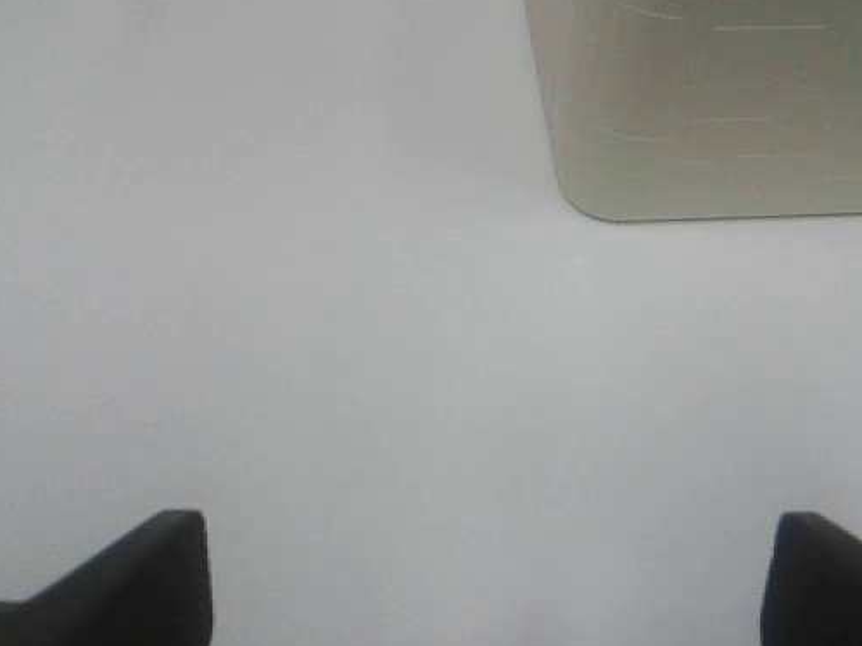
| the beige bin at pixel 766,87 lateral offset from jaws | Right: 12cm. |
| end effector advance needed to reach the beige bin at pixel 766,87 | 28cm. |
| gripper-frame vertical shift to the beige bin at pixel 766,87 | Up: 4cm. |
